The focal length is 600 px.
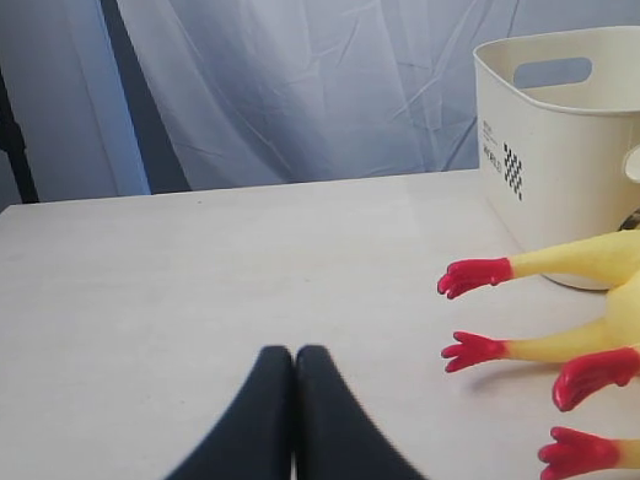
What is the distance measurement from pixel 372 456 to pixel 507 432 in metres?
0.304

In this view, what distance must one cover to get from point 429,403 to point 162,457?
16.4 centimetres

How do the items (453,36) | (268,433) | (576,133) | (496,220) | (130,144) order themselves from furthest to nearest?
(130,144) > (453,36) > (496,220) > (576,133) > (268,433)

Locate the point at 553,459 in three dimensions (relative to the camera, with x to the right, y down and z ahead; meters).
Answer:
(0.106, 0.100, 0.286)

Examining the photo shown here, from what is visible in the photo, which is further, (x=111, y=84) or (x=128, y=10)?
(x=111, y=84)

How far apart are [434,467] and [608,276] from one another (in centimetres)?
14.9

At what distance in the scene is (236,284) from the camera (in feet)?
1.702

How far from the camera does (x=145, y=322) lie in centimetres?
48.2

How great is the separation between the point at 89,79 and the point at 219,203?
493mm

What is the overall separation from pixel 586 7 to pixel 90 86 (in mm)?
762

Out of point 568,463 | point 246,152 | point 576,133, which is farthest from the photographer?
point 246,152

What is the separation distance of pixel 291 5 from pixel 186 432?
575 millimetres

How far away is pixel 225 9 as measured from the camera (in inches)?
31.46

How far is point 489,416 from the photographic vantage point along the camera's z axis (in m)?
0.366

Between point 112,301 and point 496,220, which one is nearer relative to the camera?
point 112,301

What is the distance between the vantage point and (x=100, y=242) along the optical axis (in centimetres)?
61.4

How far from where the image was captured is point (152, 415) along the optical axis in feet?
1.282

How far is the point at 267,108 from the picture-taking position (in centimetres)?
87.2

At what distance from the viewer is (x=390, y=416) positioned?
14.66 inches

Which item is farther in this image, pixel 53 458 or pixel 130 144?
pixel 130 144

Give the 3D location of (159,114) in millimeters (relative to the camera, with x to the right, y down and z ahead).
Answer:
(-256, -199, 949)

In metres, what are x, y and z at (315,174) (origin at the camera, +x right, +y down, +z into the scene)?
(-0.007, -0.098, 0.906)

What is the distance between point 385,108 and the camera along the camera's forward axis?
0.818 m
